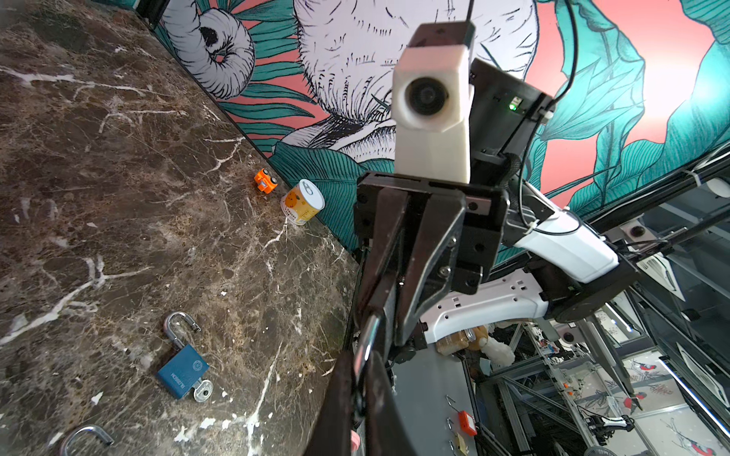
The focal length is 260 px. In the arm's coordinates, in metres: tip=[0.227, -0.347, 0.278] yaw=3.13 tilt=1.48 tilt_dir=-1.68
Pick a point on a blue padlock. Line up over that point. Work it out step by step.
Blue padlock: at (181, 374)
Going straight down, the gripper lands: below the picture
Gap right in the picture ≈ 0.004 m
Gap up in the picture ≈ 0.086 m
Picture right, in the arm's axes = (cos(yaw), sin(yaw)) = (cos(3.13), sin(3.13)) = (-1.000, 0.012)
Picture up, in the arm's axes = (-sin(yaw), cos(yaw)) = (-0.012, -1.000)
Move = gap right * picture right + gap up * picture up = 0.004 * (-1.000, 0.012) + 0.086 * (-0.012, -1.000) = (-0.005, -0.086) m
New position = tip + move = (0.227, -0.347) + (-0.005, -0.086) = (0.222, -0.433) m
Distance to move = sqrt((-0.005)^2 + (-0.086)^2) = 0.086 m
Lined up before the move (within 0.02 m)? 0.086 >= 0.02, so no
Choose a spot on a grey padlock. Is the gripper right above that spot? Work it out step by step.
Grey padlock: at (89, 428)
Going straight down, the gripper lands: below the picture
Gap right in the picture ≈ -0.037 m
Gap up in the picture ≈ 0.036 m
Picture right, in the arm's axes = (cos(yaw), sin(yaw)) = (cos(3.13), sin(3.13)) = (-1.000, 0.012)
Picture up, in the arm's axes = (-sin(yaw), cos(yaw)) = (-0.012, -1.000)
Move = gap right * picture right + gap up * picture up = -0.037 * (-1.000, 0.012) + 0.036 * (-0.012, -1.000) = (0.037, -0.036) m
New position = tip + move = (0.227, -0.347) + (0.037, -0.036) = (0.264, -0.383) m
Distance to move = sqrt(0.037^2 + (-0.036)^2) = 0.052 m
Lined up (within 0.02 m)? 0.052 >= 0.02, so no
